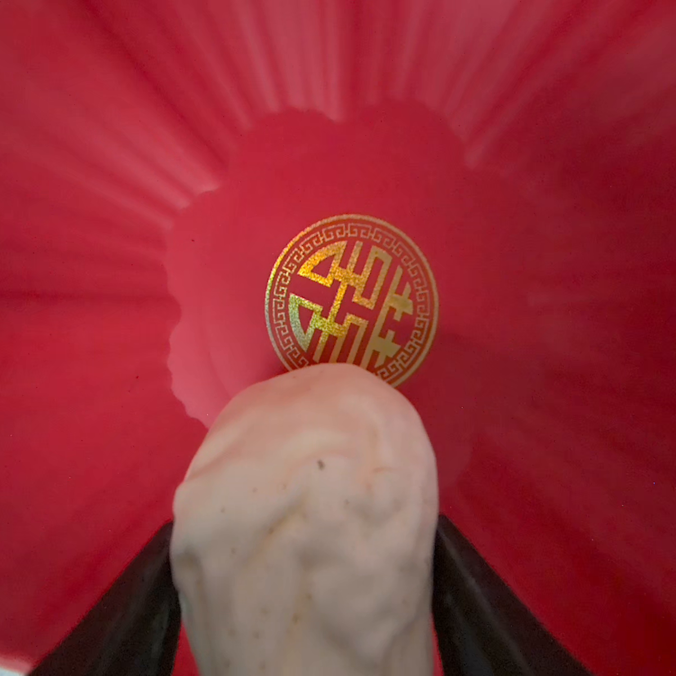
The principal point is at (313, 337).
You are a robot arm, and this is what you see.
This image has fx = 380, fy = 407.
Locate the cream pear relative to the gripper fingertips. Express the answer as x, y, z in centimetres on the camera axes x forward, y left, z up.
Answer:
(-1.9, 0.1, 2.4)
